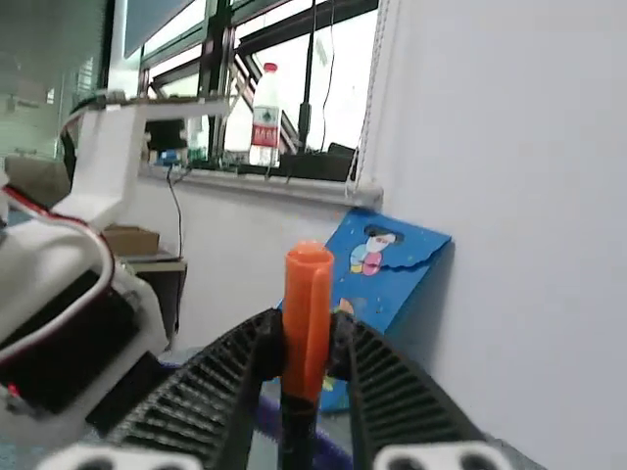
Between point column 321, row 211 and point column 373, row 278, how far is it?
1: 49.8 cm
2: 22.9 cm
3: 10.5 cm
2: 22.9 cm

At what distance from the camera does point column 321, row 211 appear?
1: 54.2 cm
2: 111.4 cm
3: 77.7 cm
3: 77.7 cm

Need depth of point column 12, row 148 from the camera.
1: 245.1 cm
2: 119.8 cm
1: 245.1 cm

How far into the scene is point column 324, row 343, counting from the camera?
1: 12.3 cm
2: 3.3 cm
3: 7.9 cm
4: 5.1 cm
1: 12.3 cm

camera distance: point column 177, row 296 less than point column 373, row 278?
1: Yes
2: No
2: No

